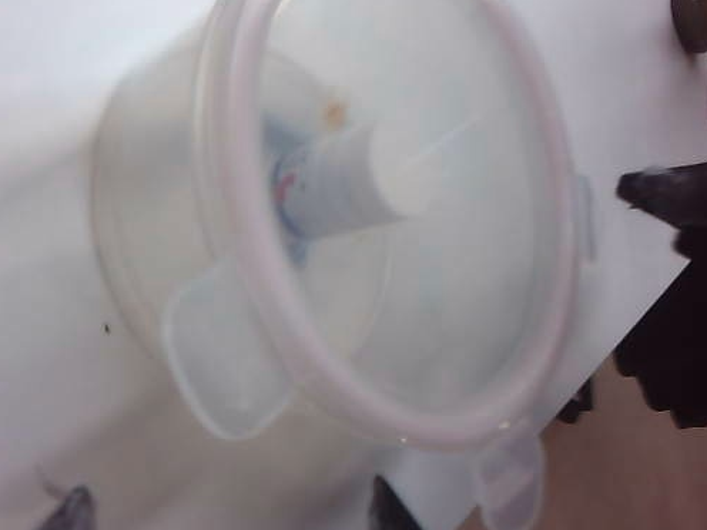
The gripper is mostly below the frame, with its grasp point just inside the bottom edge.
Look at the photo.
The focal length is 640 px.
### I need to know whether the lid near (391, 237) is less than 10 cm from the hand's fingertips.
no

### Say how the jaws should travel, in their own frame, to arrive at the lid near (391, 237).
right 5.2 cm / down 6.1 cm / forward 19.9 cm

